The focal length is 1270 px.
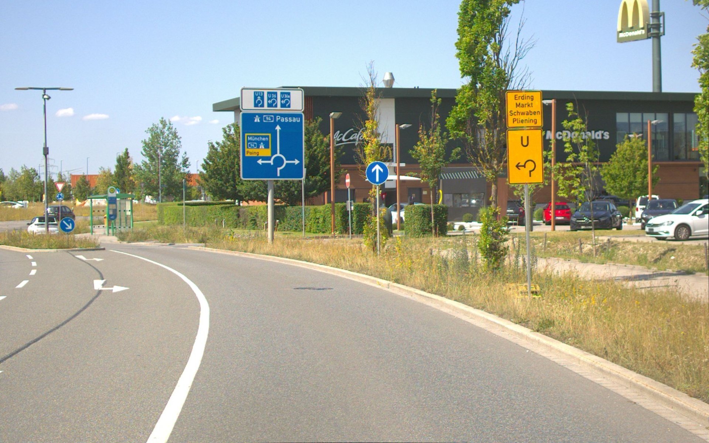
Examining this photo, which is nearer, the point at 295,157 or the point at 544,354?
the point at 544,354

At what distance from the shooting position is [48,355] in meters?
13.2

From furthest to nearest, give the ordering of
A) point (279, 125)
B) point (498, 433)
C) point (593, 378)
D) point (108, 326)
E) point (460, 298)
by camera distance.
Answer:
point (279, 125)
point (460, 298)
point (108, 326)
point (593, 378)
point (498, 433)

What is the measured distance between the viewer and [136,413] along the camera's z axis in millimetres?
9365

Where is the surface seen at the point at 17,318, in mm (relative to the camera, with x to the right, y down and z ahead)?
(-4802, 1440, 18152)

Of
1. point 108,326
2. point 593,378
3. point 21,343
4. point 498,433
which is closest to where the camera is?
point 498,433

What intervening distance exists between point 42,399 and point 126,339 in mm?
4742

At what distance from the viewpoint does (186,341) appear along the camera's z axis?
47.4 feet

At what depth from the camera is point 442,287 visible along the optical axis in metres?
22.1

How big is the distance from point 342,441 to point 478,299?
11682 mm

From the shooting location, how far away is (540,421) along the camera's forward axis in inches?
361

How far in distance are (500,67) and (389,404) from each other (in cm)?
1300

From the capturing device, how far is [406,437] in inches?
331

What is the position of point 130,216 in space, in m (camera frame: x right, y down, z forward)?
(-13.42, -0.06, 76.63)

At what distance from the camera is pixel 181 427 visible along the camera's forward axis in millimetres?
8791

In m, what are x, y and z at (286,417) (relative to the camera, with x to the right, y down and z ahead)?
(-0.48, 1.45, 9.23)

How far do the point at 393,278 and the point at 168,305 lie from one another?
7.49m

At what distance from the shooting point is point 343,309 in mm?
19308

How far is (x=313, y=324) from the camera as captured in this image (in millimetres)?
16903

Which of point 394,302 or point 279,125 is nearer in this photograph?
point 394,302

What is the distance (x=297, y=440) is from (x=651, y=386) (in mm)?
3431

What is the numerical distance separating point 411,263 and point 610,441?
2003cm

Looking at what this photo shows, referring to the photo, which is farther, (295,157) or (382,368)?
(295,157)
